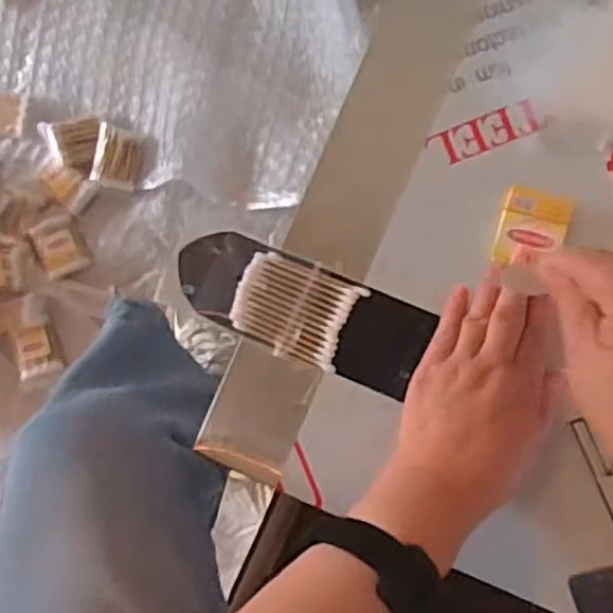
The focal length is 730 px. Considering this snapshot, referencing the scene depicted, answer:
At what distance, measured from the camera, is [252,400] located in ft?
1.590

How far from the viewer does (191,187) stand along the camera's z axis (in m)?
0.943

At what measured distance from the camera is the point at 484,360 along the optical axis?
0.430 metres

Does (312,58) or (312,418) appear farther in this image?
(312,58)

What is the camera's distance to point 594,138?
1.591 feet

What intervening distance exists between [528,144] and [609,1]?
9.7 cm

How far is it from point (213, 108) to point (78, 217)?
0.724ft

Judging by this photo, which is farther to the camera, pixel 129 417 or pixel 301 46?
pixel 301 46

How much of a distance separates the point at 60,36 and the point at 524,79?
70.8 centimetres

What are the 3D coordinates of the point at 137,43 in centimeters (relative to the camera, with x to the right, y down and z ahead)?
(-21.9, -33.0, 99.1)

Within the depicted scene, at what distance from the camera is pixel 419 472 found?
1.288 ft

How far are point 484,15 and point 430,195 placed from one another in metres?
0.121

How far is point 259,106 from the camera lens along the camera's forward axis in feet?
3.202

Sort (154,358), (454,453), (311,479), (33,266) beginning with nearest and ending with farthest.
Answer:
(454,453)
(311,479)
(154,358)
(33,266)

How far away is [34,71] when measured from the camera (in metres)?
0.995

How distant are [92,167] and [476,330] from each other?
0.662 metres

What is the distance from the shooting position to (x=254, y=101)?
0.976 meters

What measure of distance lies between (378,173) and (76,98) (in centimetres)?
62.6

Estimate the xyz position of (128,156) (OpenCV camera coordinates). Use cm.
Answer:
(-22.8, -18.6, 96.7)

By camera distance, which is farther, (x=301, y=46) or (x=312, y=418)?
(x=301, y=46)

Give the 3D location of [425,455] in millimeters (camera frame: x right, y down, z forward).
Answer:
(65, 84, 400)

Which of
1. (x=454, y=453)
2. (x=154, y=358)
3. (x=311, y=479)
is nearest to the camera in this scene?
(x=454, y=453)

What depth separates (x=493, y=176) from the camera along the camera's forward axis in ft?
1.620
